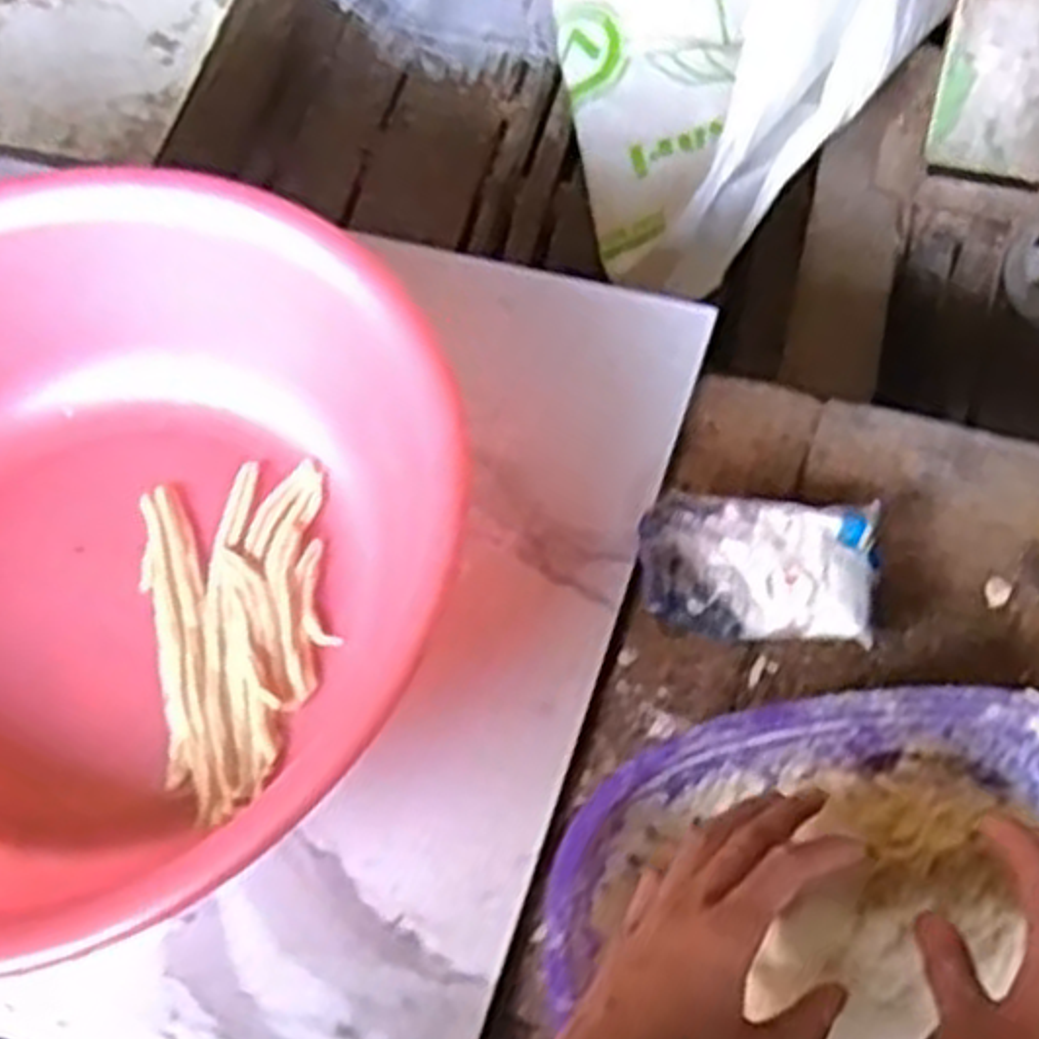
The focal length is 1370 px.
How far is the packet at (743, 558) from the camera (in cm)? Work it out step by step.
Opposite edges: (638, 558), (874, 575)
True size ≈ 12.9 cm
Size in the image = √((874 - 638)² + (575 - 558)²) = 237 px
Distance = focal length · true size / size in the image = 1370 · 12.9 / 237 = 74.6 cm
